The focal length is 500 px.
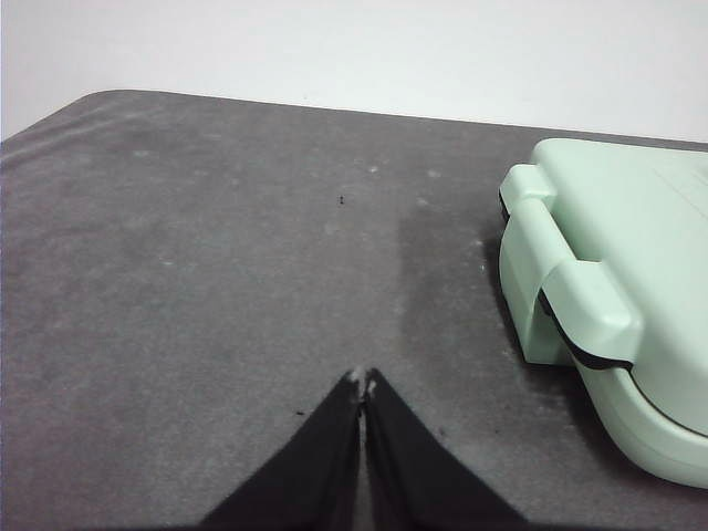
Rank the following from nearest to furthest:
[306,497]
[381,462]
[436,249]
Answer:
[306,497]
[381,462]
[436,249]

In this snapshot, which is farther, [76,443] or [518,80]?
[518,80]

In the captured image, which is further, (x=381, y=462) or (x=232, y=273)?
(x=232, y=273)

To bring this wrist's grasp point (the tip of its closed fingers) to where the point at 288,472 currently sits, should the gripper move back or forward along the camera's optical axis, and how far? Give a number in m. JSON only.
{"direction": "back", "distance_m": 0.046}

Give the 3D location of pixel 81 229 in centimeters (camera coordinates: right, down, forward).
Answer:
(-21.2, -2.8, 38.2)

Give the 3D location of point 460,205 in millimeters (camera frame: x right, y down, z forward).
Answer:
(93, -58, 473)

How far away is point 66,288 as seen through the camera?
0.323m

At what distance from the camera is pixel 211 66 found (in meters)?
0.668

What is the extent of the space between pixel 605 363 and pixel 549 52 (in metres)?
0.546

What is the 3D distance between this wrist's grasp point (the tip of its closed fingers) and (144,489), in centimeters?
14.8

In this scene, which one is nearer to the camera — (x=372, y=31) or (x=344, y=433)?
(x=344, y=433)

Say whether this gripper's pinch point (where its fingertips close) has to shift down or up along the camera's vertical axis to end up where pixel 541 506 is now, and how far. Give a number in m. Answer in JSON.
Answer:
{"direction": "down", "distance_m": 0.078}

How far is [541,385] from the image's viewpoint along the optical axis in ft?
0.941

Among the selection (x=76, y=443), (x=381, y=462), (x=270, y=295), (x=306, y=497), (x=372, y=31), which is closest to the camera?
(x=306, y=497)

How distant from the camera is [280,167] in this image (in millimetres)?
510

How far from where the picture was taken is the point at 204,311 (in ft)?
1.033

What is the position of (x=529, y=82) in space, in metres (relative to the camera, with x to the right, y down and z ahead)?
(0.220, -0.243, 0.665)

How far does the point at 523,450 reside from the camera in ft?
0.819

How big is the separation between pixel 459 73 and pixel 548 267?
1.558 feet

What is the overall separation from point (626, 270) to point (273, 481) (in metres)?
0.213

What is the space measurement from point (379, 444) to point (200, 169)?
1.466 ft

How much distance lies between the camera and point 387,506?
0.289ft

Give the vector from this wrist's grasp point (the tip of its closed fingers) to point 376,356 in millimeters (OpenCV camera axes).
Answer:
(7, 24, 172)

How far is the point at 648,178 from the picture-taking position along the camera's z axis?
1.065 ft

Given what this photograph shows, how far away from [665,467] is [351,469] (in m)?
0.176

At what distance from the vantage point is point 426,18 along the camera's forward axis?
24.71 inches

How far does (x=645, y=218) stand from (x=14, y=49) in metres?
0.772
